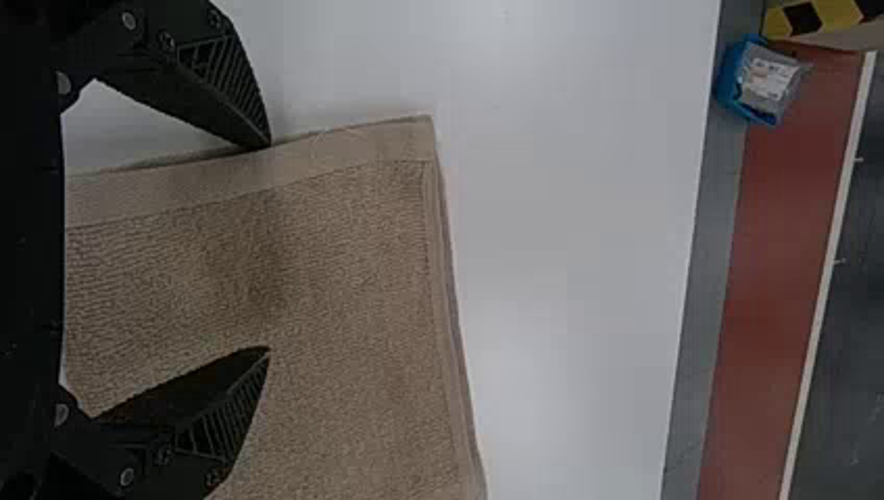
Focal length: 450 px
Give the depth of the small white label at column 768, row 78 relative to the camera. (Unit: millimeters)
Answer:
1523 millimeters.
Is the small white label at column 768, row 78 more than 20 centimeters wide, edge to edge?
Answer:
No.
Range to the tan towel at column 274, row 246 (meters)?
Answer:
0.195 meters.
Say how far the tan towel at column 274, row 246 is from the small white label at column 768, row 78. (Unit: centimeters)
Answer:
187.2 centimeters.
